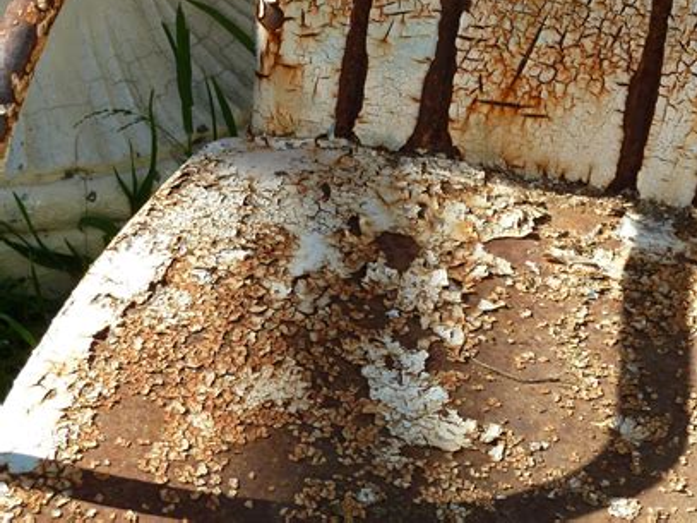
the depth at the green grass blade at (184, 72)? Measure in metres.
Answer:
2.12
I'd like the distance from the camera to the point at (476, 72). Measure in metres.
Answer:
1.69
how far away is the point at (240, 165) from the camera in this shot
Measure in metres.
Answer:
1.64
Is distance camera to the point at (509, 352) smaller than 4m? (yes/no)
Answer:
Yes.
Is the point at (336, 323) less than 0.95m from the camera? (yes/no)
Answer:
No.
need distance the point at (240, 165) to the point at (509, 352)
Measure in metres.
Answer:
0.22
